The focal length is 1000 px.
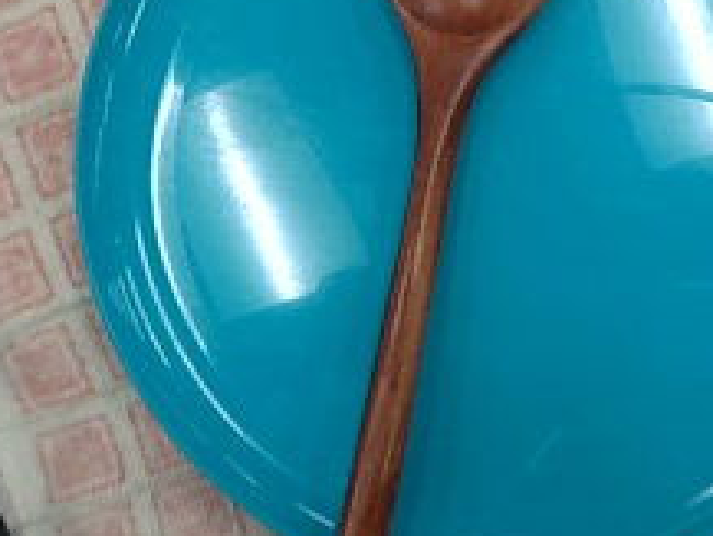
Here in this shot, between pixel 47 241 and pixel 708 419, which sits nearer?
pixel 708 419

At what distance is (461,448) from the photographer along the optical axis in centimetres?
21.5

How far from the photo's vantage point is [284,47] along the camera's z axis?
0.223 m

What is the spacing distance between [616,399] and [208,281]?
0.092m

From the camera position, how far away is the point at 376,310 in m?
0.219

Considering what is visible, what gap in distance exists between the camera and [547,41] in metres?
0.215

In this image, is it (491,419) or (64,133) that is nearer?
(491,419)

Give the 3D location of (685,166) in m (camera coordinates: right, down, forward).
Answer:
(0.070, -0.022, 0.210)

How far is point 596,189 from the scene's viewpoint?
21.3 cm

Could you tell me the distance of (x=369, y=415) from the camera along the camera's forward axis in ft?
0.681

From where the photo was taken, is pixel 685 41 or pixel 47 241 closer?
pixel 685 41

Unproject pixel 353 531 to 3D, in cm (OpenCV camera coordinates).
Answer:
(-0.1, 5.4, 20.7)

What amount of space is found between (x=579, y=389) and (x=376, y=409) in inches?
1.73

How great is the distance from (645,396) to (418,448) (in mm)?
50

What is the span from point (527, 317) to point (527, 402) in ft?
0.060

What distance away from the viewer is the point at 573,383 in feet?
0.696

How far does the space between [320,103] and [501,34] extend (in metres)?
0.042

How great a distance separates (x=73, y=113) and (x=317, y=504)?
0.104 metres

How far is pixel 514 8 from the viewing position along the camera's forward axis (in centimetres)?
20.4

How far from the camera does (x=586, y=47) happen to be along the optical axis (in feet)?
0.701

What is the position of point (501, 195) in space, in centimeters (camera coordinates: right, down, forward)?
(3.1, -1.6, 21.6)
